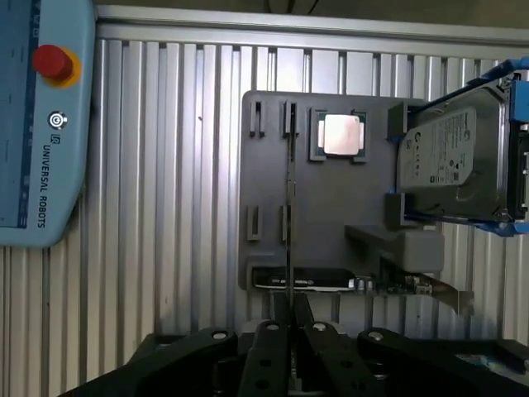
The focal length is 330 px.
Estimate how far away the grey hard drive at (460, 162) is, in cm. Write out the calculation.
True span ≈ 9.8 cm
Endpoints: (460, 95), (460, 218)
Span in pixels = 218 - 95 = 123 px
Depth = focal length · true span / span in pixels = 330 · 9.8 / 123 = 26.3 cm
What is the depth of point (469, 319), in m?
0.381
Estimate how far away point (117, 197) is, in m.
0.351
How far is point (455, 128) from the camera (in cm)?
26.3
